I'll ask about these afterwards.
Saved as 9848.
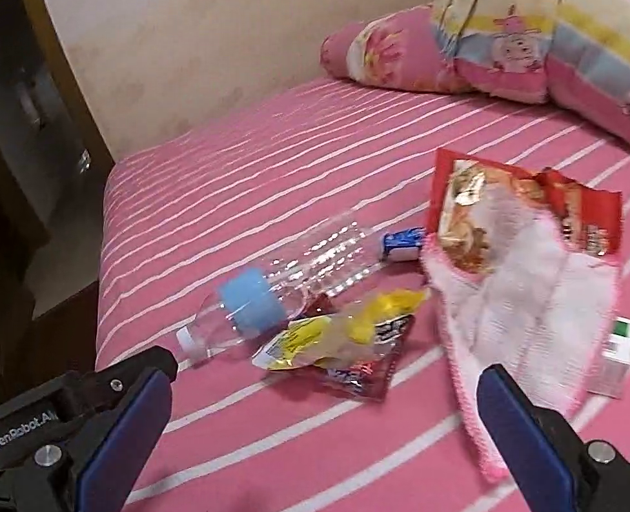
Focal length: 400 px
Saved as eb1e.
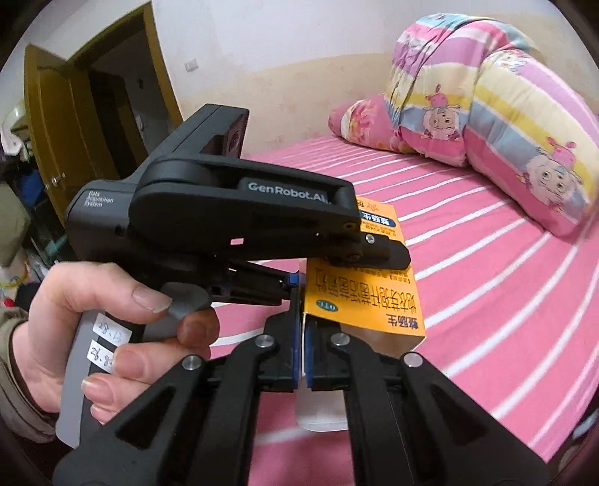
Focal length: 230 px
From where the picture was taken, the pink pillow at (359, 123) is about 78.6 centimeters away.
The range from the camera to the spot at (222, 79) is 121.1 centimeters.
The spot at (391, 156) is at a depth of 63.8 centimeters.
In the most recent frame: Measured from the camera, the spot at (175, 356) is 7.7 centimeters away.
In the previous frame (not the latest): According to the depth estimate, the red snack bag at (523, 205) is 35.9 centimeters from the camera.
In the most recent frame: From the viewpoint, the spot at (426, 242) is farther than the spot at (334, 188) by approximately 22.3 centimeters.
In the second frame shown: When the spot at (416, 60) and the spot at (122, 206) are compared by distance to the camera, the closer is the spot at (122, 206).
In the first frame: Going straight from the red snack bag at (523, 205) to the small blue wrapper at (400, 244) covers 13.3 centimeters.
